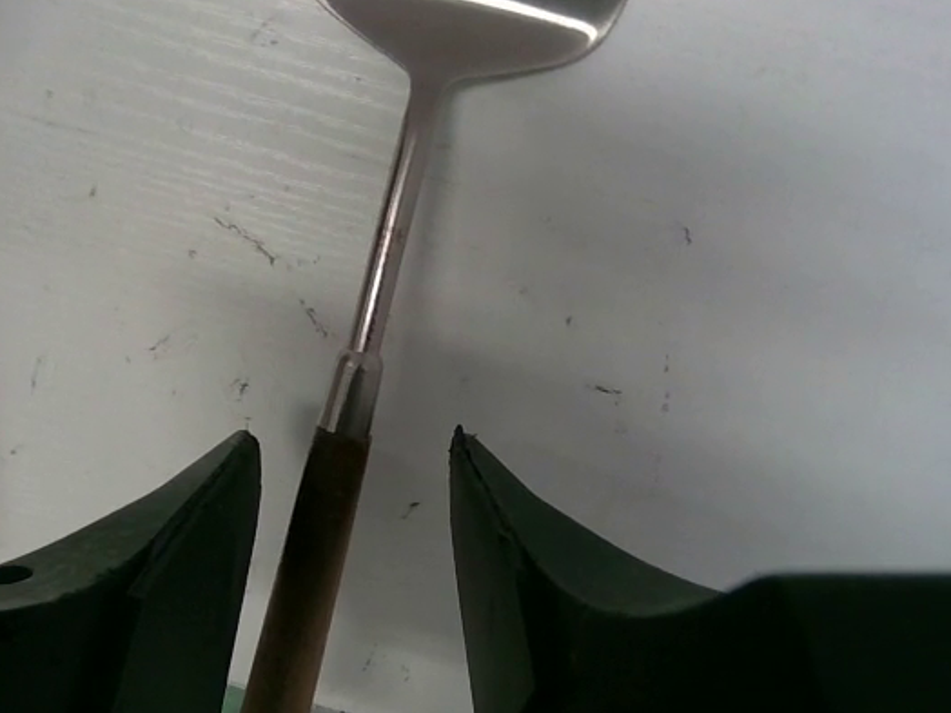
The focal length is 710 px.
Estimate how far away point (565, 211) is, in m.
0.14
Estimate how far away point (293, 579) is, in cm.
12.7
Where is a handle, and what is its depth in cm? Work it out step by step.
Position in the image: (293, 643)
Endpoints: (267, 609), (329, 623)
Span in pixels = √((329 − 267)² + (623 − 609)²) = 64 px
Actual span ≈ 1.2 cm
Distance from the camera = focal length × actual span ÷ span in pixels = 710 × 1.2 ÷ 64 = 13.3 cm
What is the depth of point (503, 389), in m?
0.16
